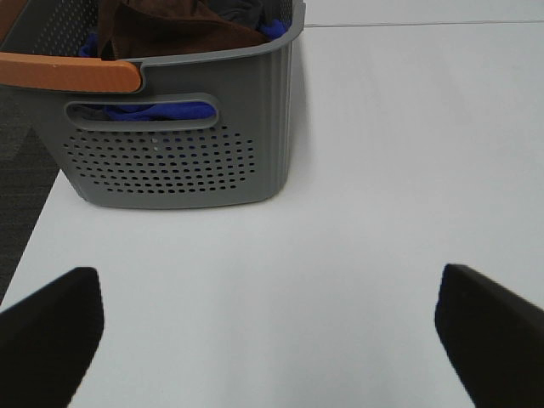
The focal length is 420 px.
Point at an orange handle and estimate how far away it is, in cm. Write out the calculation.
Position in the image: (68, 73)
Endpoints: (69, 91), (71, 57)
Apparent span = sqrt((71 - 69)**2 + (91 - 57)**2) = 34 px
Actual span ~ 2.6 cm
Distance from the camera = focal length * actual span / apparent span = 420 * 2.6 / 34 = 32.1 cm
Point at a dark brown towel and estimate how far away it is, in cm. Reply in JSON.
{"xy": [174, 26], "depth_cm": 47.2}
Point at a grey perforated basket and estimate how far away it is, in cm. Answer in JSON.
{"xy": [178, 162], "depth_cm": 39.2}
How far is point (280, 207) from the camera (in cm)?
45.7
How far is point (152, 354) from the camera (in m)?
0.360
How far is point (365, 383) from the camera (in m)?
0.338
